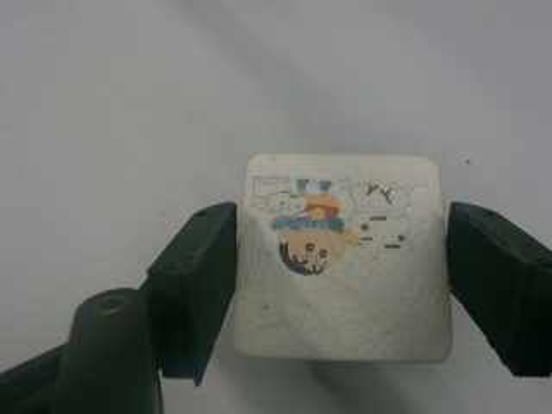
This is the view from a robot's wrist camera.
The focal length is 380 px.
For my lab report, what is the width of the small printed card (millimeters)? approximately 48 mm
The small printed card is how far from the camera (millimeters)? approximately 85 mm
